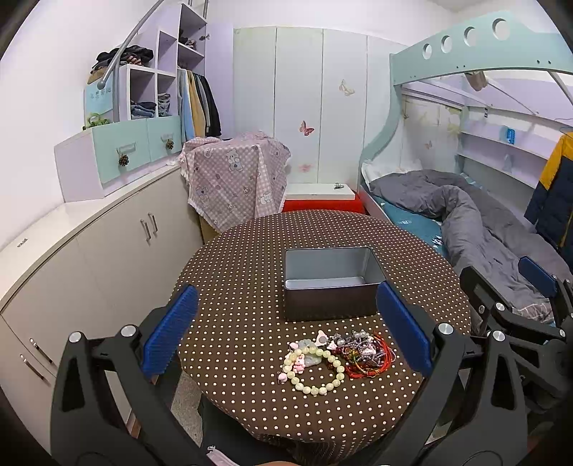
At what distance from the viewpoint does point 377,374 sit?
20.7cm

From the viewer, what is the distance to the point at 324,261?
36.1 centimetres

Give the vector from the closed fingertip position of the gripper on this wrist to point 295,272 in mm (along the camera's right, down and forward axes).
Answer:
(13, 51, 239)

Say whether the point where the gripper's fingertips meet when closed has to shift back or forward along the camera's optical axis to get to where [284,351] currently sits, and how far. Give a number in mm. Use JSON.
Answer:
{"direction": "forward", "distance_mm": 121}

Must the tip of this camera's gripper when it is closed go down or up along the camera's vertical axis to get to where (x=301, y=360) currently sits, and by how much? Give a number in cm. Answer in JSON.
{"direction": "down", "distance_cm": 13.2}

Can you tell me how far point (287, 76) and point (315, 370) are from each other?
1.90 metres

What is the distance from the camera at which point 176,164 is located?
1.10 meters

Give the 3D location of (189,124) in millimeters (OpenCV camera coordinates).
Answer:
(-623, -616, 1216)

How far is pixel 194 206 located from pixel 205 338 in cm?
109.1

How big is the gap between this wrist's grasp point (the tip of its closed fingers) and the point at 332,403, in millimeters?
183

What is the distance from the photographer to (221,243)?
489mm

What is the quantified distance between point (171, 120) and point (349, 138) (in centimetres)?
140.9

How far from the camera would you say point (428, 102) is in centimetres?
154.8

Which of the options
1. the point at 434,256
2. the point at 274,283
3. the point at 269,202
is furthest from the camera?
the point at 269,202

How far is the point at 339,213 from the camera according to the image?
2.055 ft

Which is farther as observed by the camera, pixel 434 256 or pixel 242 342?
pixel 434 256

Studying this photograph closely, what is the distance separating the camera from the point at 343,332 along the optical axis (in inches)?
10.91

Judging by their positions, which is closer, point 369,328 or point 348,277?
point 369,328

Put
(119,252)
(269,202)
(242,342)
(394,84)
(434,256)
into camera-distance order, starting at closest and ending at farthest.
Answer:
(242,342), (434,256), (119,252), (269,202), (394,84)

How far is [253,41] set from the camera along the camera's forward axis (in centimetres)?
138.6

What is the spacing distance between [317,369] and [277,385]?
5.4cm

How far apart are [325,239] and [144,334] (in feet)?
1.52

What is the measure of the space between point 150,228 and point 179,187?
337 mm

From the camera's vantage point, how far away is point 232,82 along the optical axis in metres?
1.49

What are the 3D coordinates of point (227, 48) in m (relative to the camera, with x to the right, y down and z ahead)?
(-0.483, -1.399, 1.343)

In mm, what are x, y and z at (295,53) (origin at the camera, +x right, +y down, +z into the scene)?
(69, -1392, 1444)
